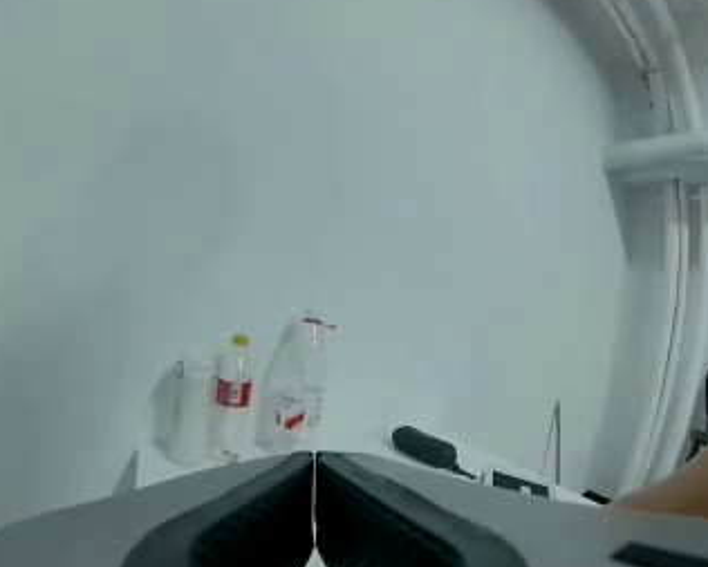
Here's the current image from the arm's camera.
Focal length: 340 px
Please report the distance between the lens and point (153,299). Round it. Use a full sentence. Answer: Looking through the camera, point (153,299) is about 55cm away.
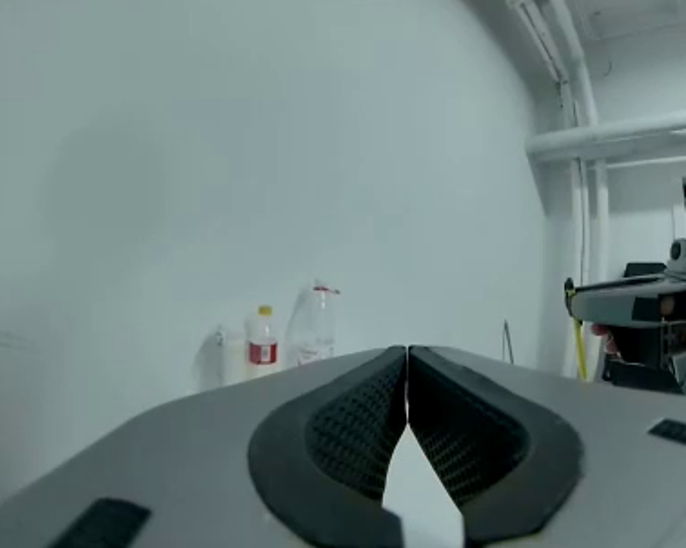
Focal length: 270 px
Please report the distance between the lens and point (391,44). Round it. Use a full sentence. Answer: Looking through the camera, point (391,44) is about 82cm away.
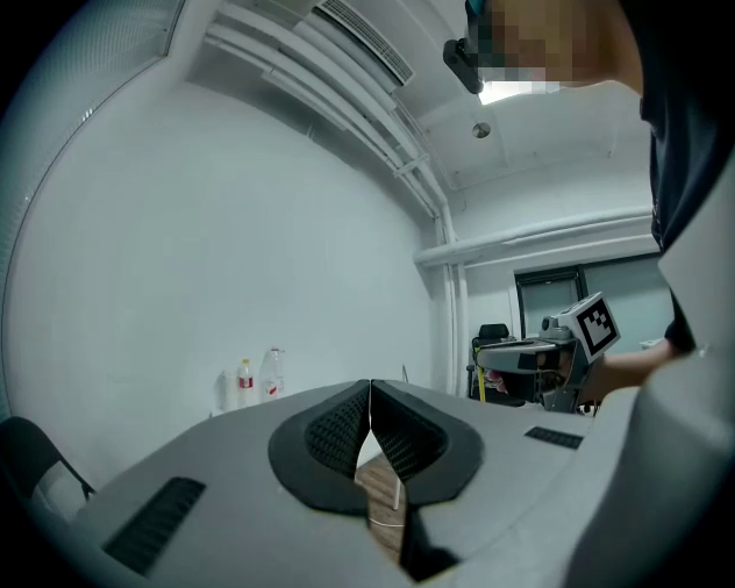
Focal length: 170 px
Please report the distance between the lens and point (236,241). Round it. Use a full sentence. Answer: Looking through the camera, point (236,241) is about 77cm away.
